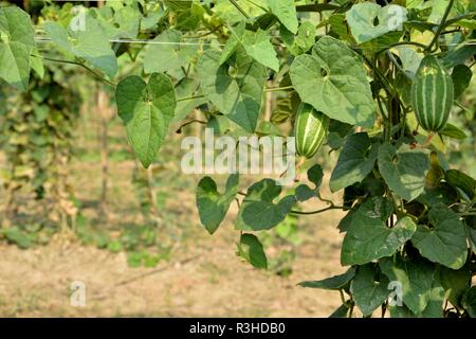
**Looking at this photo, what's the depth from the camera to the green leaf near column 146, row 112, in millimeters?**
1267 mm

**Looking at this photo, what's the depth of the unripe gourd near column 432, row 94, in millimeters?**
1217 mm

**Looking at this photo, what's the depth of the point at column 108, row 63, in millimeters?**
1252 mm

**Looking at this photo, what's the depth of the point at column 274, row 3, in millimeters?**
1242 mm

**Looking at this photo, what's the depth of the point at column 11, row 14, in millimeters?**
1259 mm

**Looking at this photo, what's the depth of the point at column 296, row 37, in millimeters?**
1292 mm

